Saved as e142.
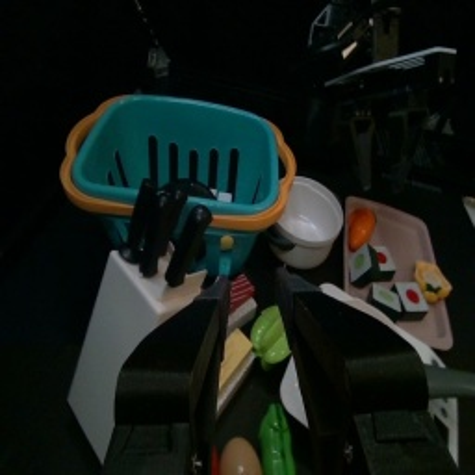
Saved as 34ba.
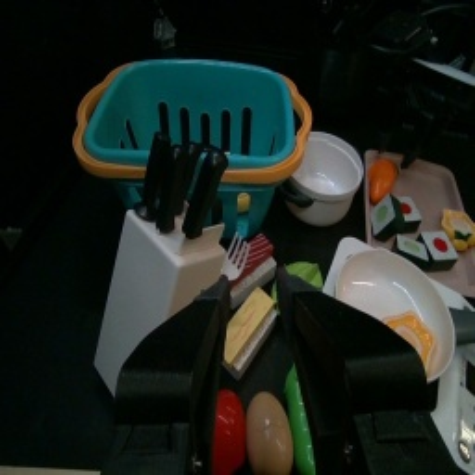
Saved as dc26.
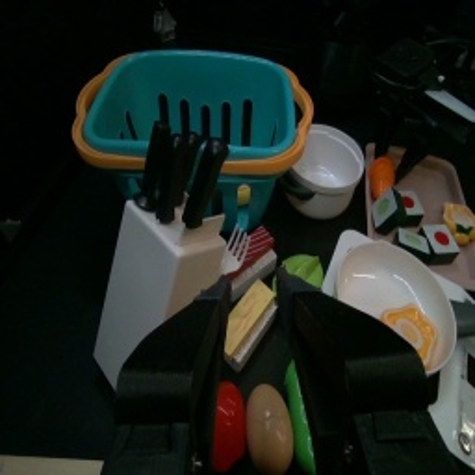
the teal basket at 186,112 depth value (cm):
48.3
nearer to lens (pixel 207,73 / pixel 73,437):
pixel 73,437
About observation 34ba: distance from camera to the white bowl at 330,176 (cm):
51.1
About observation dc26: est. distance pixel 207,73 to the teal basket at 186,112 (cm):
5.9
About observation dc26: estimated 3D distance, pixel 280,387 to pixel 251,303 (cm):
7.5
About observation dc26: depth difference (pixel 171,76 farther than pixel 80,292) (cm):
8.1
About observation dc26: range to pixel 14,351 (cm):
32.8
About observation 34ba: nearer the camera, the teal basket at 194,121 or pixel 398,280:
pixel 398,280
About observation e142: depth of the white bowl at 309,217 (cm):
52.9
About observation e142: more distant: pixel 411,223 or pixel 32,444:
pixel 411,223
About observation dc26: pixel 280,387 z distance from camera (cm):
31.7
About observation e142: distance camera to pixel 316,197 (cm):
52.3
